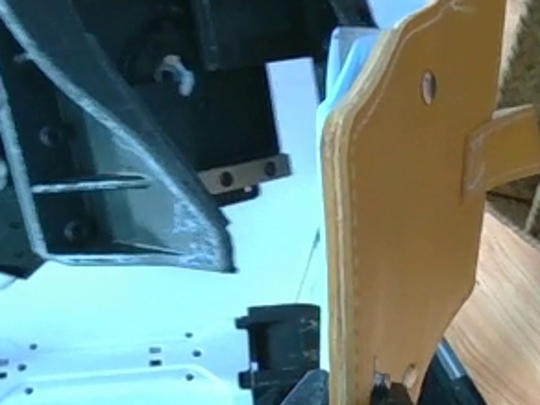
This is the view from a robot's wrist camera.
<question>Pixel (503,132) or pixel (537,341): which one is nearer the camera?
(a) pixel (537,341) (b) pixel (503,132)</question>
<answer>b</answer>
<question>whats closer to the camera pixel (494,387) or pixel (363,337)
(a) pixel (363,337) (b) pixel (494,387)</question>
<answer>a</answer>
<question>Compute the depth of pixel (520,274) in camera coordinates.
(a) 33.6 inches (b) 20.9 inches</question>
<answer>b</answer>
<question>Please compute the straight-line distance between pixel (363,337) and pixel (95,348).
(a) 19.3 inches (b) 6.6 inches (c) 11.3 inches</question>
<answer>a</answer>
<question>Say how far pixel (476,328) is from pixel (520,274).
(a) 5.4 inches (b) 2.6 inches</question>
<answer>b</answer>
